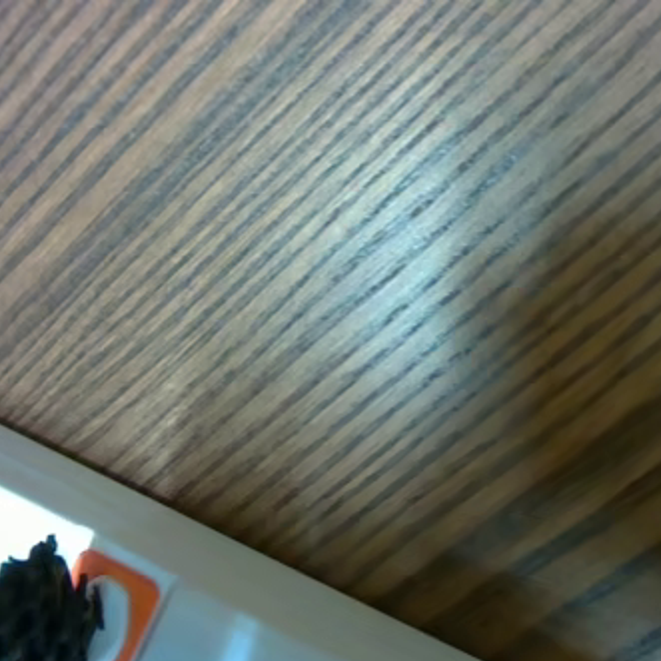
* **the red switch at pixel (110, 598) from fingertips, gripper axes:** Left by 1.9in; down by 0.2in; forward by 0.1in.
